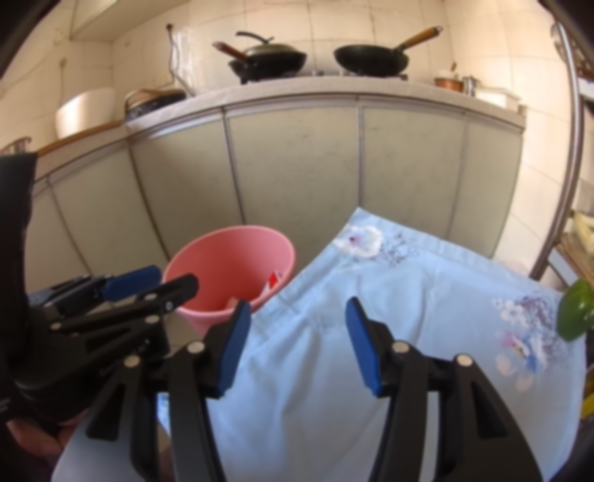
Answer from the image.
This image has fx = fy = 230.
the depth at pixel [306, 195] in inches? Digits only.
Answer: 29.0
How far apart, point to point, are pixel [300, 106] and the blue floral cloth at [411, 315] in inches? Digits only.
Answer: 23.6
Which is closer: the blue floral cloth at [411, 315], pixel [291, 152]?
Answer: blue floral cloth at [411, 315]
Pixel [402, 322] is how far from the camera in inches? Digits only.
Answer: 9.6
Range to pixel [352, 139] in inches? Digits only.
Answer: 24.7
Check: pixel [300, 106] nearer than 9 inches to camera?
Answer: Nope
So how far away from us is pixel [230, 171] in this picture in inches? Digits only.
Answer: 27.1
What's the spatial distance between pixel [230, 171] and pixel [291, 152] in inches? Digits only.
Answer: 8.1
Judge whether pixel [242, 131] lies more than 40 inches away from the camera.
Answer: Nope
